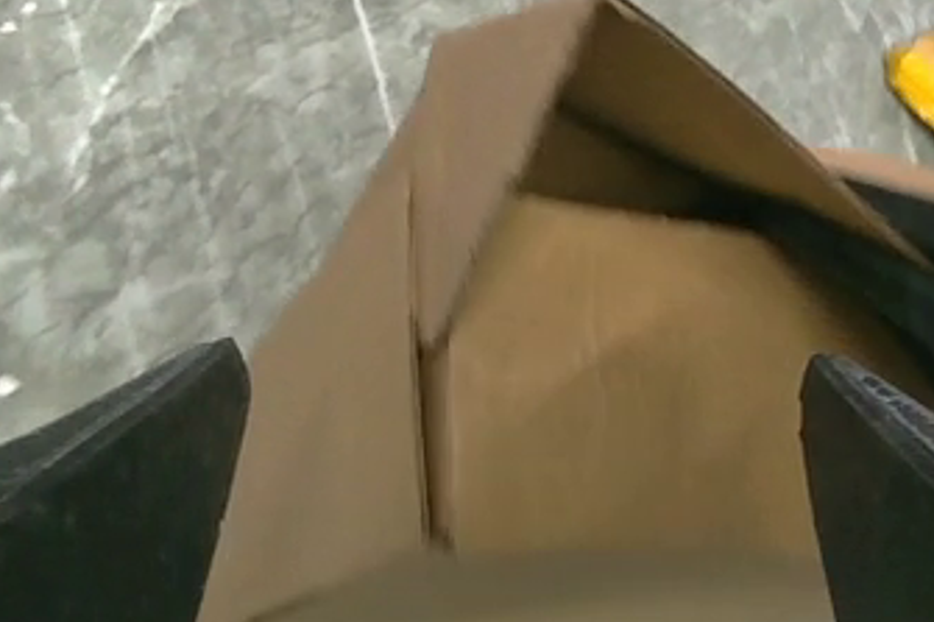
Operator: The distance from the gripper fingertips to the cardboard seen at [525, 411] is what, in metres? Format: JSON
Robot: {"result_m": 0.02}
